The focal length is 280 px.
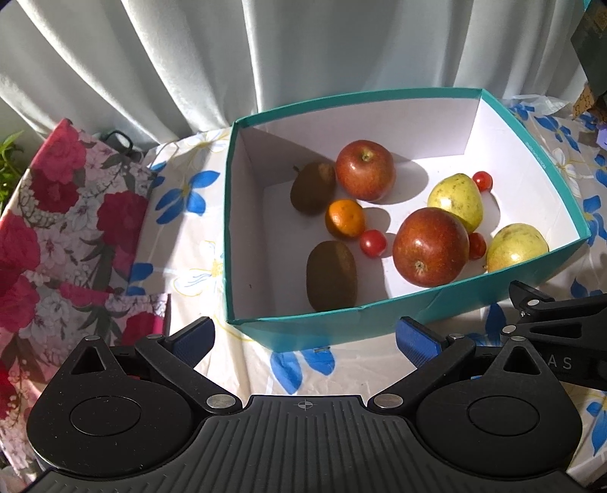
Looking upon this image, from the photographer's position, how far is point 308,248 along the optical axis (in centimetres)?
29.8

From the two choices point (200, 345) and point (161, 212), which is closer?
point (200, 345)

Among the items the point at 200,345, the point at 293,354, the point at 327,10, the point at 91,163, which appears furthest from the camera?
the point at 91,163

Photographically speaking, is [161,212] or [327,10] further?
[161,212]

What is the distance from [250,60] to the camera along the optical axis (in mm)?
330

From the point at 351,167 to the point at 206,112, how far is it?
0.883 feet

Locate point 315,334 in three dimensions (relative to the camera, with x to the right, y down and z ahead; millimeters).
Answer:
(8, 59, 194)

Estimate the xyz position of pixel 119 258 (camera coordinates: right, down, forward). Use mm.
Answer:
(-240, 11, 314)

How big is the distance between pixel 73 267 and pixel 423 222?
15.31 inches

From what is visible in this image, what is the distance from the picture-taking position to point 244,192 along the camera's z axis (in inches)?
10.27

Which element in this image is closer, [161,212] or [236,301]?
[236,301]

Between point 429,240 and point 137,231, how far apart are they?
0.358 m

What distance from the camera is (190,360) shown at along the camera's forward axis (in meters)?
0.109

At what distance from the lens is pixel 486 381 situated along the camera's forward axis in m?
0.060

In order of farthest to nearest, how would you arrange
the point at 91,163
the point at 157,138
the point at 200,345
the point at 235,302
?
the point at 157,138
the point at 91,163
the point at 235,302
the point at 200,345

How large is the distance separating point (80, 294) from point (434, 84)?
0.620m

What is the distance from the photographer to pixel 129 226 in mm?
335

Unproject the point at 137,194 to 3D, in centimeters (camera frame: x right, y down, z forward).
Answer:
(-24.1, -8.1, 35.7)

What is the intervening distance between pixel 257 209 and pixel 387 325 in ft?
0.600

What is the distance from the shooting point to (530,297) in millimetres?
118

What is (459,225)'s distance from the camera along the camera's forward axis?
0.213 meters

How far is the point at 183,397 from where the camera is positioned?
0.065 m

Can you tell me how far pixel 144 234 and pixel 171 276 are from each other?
9.3cm
